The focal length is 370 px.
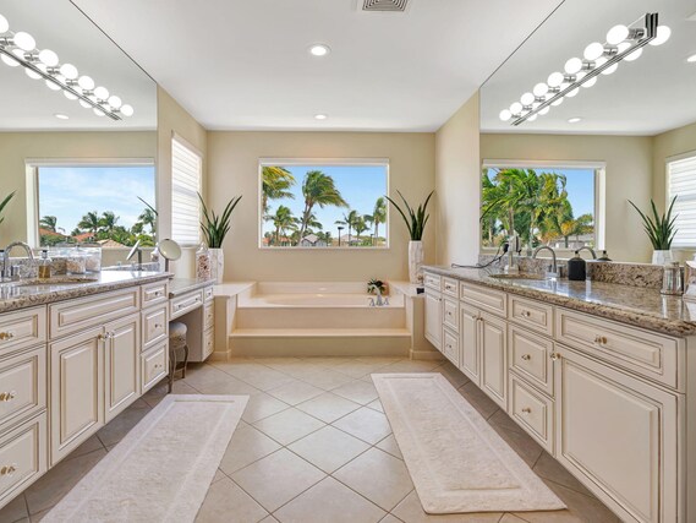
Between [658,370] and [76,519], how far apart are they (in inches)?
82.2

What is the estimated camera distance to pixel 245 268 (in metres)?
4.53

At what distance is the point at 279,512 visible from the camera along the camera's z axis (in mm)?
1456

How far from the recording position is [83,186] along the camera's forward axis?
2254 millimetres

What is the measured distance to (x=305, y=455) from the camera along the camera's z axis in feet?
6.09

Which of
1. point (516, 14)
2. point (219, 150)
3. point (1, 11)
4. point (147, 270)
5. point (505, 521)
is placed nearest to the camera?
point (505, 521)

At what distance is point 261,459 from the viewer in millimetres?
1807

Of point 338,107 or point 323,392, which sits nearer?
point 323,392

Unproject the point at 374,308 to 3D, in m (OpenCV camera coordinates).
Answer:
(0.26, 0.47, 3.71)

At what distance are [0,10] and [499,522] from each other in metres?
3.32

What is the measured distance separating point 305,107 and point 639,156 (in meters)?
2.83

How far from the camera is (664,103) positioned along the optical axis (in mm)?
1710

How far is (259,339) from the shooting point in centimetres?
340

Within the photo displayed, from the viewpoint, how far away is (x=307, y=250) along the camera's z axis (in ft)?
15.1

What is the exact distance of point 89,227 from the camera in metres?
2.38

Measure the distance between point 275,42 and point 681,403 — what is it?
111 inches

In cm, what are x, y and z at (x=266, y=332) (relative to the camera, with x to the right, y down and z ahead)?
(-80, 68, 352)

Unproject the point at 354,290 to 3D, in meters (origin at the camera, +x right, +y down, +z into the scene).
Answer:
(0.07, 0.37, 4.62)

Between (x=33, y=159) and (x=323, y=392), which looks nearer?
(x=33, y=159)

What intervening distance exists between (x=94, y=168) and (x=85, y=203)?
237 millimetres

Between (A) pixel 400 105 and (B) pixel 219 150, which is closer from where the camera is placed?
(A) pixel 400 105

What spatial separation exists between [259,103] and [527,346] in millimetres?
3166

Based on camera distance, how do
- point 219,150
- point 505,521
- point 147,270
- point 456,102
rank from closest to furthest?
1. point 505,521
2. point 147,270
3. point 456,102
4. point 219,150
